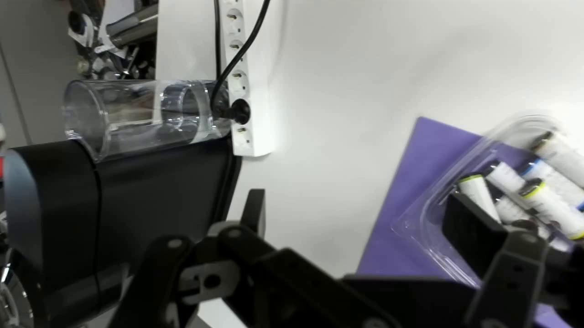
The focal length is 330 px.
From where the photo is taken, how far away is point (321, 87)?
472 mm

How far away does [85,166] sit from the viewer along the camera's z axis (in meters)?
0.417

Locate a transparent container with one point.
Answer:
(137, 120)

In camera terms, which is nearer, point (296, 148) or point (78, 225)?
point (78, 225)

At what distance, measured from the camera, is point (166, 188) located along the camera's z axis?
0.513 m

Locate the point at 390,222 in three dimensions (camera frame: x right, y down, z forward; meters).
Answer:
(0.131, 0.077, 0.457)

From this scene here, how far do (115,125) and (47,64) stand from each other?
1.617 meters

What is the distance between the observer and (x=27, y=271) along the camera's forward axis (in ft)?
1.457

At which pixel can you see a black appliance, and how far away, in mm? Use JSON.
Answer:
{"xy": [155, 192], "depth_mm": 501}

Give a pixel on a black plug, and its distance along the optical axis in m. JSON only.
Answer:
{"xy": [240, 111], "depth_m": 0.507}

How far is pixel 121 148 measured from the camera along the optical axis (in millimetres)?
427

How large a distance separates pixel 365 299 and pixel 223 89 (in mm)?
485

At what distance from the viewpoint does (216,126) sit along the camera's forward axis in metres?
0.536

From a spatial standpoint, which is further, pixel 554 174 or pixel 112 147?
pixel 112 147

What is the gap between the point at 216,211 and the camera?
64.1 centimetres

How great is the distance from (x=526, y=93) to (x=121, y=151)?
472mm

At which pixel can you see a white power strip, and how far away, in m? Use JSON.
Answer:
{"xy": [258, 127], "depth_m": 0.517}

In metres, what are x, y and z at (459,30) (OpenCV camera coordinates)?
(0.180, -0.147, 0.365)

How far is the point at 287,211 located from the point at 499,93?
34.1cm

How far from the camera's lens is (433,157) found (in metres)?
0.406

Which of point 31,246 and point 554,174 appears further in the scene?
point 31,246
